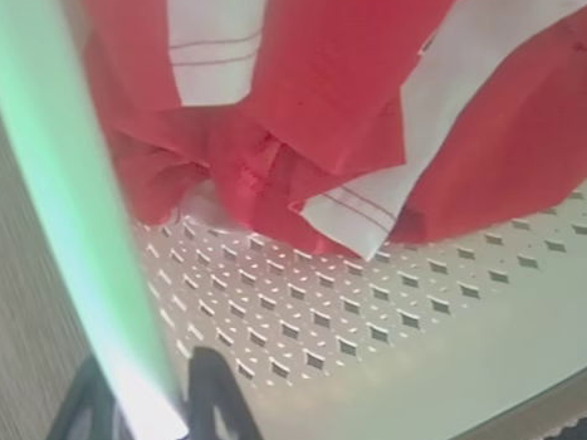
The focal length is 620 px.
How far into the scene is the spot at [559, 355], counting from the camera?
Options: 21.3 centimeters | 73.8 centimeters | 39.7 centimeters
21.3 centimeters

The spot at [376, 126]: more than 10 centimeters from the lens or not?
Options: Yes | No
Yes

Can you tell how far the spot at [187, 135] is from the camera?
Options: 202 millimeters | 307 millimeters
202 millimeters

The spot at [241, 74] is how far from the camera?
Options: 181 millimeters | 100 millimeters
181 millimeters

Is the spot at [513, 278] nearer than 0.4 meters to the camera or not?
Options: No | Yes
Yes

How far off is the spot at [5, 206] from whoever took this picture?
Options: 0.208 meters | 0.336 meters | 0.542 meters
0.336 meters

